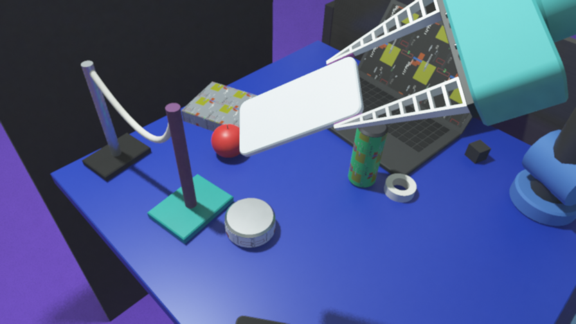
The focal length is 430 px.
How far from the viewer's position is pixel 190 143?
899 mm

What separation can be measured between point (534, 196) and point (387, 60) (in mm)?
448

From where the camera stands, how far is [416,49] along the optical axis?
99.1cm

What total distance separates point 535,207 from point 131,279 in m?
1.263

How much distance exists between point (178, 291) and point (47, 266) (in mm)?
1297

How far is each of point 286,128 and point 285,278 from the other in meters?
0.326

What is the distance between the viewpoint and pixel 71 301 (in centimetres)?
158.5

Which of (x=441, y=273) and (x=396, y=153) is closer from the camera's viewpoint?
(x=441, y=273)

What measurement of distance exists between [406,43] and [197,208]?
2.011 feet

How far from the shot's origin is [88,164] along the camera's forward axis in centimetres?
82.7

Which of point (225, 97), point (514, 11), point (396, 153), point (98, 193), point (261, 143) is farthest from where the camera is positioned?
point (225, 97)

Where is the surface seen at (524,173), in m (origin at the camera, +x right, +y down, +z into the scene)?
(0.446, 0.021, 0.818)

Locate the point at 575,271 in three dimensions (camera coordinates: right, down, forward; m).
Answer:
(0.468, 0.178, 0.707)

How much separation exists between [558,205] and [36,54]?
3.407 ft

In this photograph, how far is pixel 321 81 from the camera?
43.5cm

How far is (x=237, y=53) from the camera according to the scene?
1.305 meters

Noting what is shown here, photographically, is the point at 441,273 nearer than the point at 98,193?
Yes

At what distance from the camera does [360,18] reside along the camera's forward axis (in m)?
1.175

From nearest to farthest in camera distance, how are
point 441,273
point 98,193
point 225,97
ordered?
point 441,273 → point 98,193 → point 225,97

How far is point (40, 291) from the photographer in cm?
160.8

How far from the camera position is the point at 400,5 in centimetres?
101.5

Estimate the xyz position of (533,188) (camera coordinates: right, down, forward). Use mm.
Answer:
(443, 48, 784)

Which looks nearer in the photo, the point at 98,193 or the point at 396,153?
the point at 98,193
